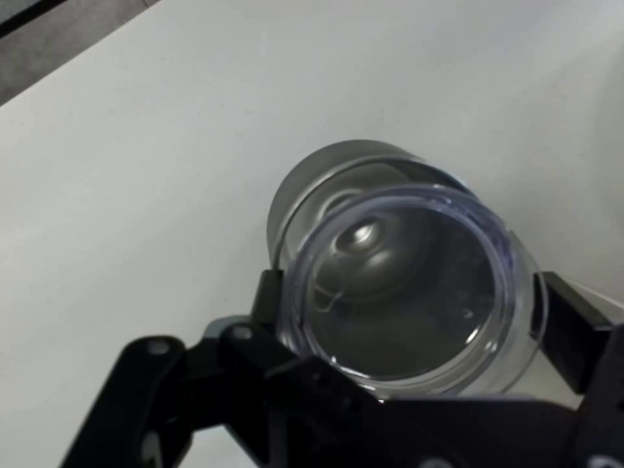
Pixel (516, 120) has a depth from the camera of 26.1 centimetres.
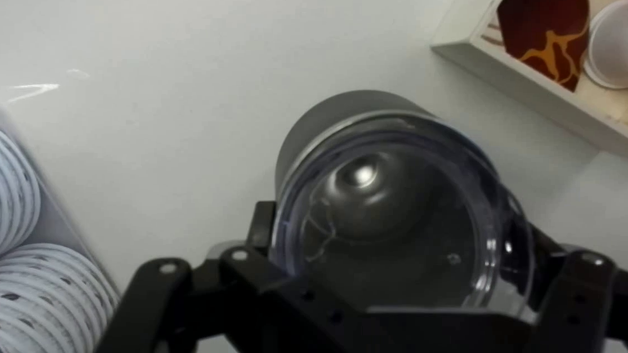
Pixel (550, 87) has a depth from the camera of 19.5 centimetres.
